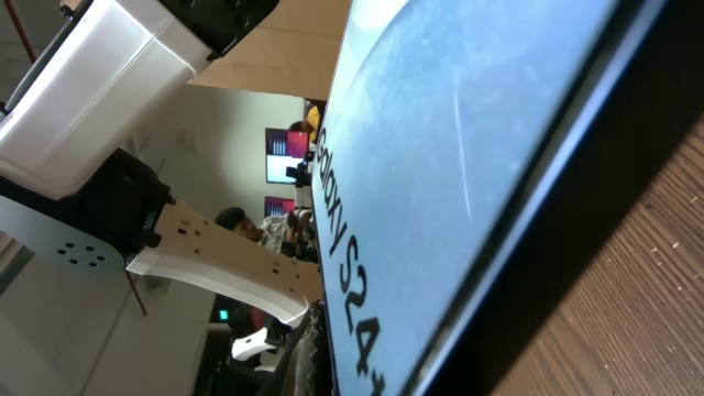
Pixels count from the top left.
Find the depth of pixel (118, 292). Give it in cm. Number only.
368

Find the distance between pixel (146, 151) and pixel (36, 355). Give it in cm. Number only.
201

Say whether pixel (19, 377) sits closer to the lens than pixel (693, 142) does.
No.

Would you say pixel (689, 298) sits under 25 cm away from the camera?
Yes.

